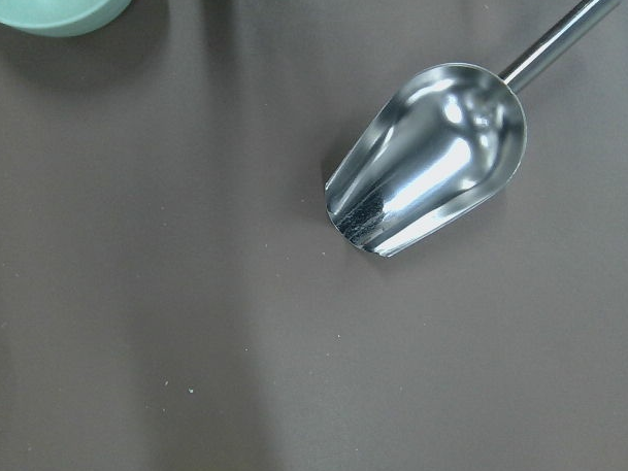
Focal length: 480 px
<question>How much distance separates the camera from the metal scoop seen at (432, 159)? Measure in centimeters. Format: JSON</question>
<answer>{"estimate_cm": 33.4}</answer>
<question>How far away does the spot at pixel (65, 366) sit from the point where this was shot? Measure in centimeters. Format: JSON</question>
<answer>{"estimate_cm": 35.3}</answer>
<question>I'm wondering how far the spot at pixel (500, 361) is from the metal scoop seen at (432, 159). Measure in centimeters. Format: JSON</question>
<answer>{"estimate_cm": 16.0}</answer>
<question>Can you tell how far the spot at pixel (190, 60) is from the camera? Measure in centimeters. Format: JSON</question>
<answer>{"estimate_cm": 35.7}</answer>
